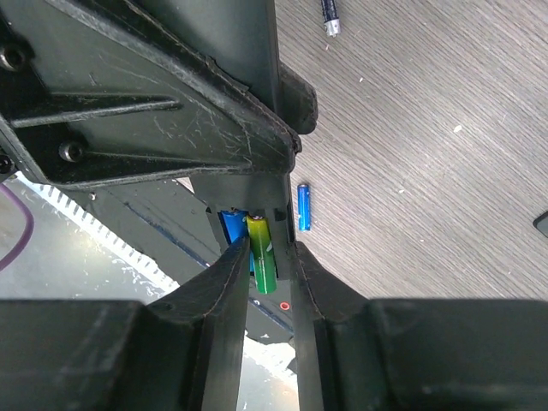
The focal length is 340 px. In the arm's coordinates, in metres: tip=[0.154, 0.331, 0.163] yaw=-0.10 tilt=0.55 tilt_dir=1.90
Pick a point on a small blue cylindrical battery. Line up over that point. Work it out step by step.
Small blue cylindrical battery: at (303, 188)
Where the gripper would land: (269, 245)
Gap right in the picture ≈ -0.009 m (measured parallel to the ground, though from here the point appears right of the landing spot)
Gap up in the picture ≈ -0.020 m (measured parallel to the ground, though from here the point appears above the landing spot)
Picture right, in the arm's axes = (cos(yaw), sin(yaw)) = (cos(-0.10), sin(-0.10)) = (0.995, -0.100)
Picture up, in the arm's axes = (-sin(yaw), cos(yaw)) = (0.100, 0.995)
Move = gap right × picture right + gap up × picture up = -0.009 × (0.995, -0.100) + (-0.020) × (0.100, 0.995) = (-0.011, -0.019) m
Target = tip + move = (0.154, 0.331) + (-0.011, -0.019) = (0.143, 0.312) m
Distance to move = √((-0.011)² + (-0.019)²) = 0.022 m
Lined up already (within 0.02 m)? 0.022 ≥ 0.02, so no
